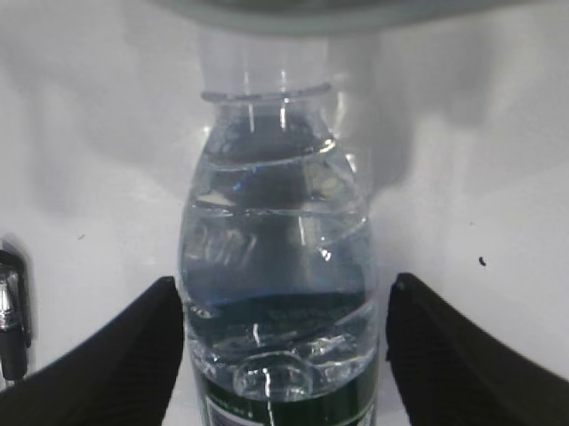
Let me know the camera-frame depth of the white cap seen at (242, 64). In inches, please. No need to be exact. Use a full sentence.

The white cap seen at (242, 64) appears at a camera distance of 5 in.

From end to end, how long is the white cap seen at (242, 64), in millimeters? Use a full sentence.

Based on the photo, the length of the white cap seen at (242, 64) is estimated at 40 mm.

